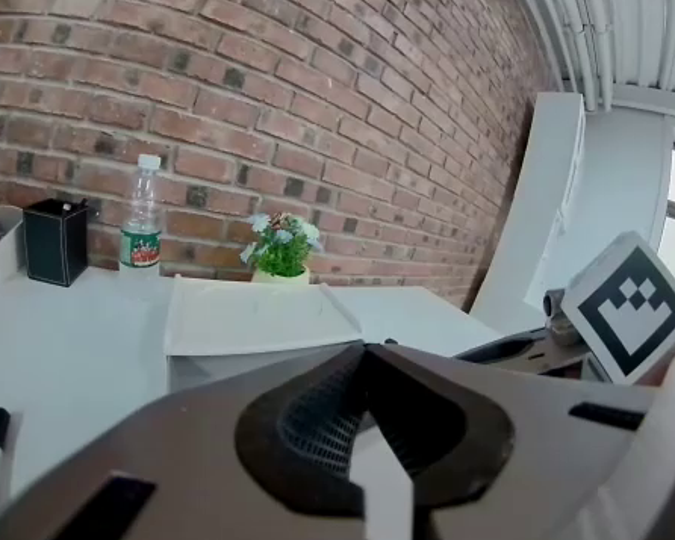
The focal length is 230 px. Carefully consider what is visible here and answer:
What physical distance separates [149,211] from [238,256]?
0.220 m

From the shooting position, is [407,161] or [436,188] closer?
[407,161]

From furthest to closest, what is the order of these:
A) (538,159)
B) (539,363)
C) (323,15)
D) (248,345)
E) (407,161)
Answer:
1. (538,159)
2. (407,161)
3. (323,15)
4. (248,345)
5. (539,363)

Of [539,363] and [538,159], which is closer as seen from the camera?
[539,363]

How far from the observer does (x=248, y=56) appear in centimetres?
30.8

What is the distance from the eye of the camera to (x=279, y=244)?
400 millimetres

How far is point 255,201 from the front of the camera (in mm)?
456

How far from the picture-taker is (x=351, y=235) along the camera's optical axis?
622 mm

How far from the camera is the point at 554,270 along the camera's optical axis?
1.548 metres

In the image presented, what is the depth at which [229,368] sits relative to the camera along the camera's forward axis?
0.856 feet

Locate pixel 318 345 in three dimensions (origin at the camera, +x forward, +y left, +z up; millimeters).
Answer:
(286, 24, -94)

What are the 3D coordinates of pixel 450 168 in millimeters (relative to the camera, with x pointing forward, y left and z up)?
(711, -408, 360)

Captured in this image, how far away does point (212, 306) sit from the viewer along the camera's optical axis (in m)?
0.280

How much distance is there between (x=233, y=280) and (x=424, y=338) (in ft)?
1.457

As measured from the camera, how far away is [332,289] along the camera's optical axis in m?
0.615

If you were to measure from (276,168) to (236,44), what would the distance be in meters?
0.262

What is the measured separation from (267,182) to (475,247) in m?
1.058

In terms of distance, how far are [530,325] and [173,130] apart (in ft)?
4.896

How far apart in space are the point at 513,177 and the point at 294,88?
1300mm

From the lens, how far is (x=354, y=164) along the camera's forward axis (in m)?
0.528

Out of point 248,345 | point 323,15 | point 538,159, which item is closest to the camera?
point 248,345

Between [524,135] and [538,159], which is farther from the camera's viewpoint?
[524,135]

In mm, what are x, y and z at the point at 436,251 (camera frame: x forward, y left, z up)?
(869, -399, 65)
